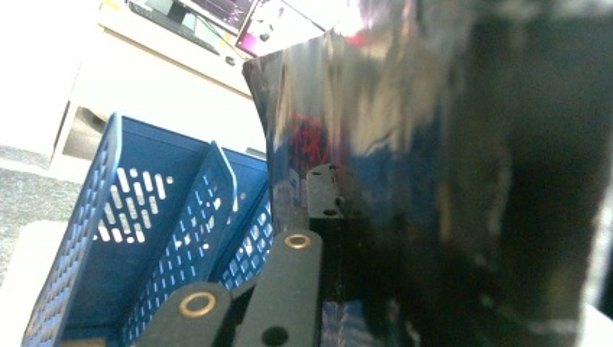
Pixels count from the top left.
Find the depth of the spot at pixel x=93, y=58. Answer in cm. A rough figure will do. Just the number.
125
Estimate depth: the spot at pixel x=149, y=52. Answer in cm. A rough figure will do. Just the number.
132
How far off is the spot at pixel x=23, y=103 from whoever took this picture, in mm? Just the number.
1211
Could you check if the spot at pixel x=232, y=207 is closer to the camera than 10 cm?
no
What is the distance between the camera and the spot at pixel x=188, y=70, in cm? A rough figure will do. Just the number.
142
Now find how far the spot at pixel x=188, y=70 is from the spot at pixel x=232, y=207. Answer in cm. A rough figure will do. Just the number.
137
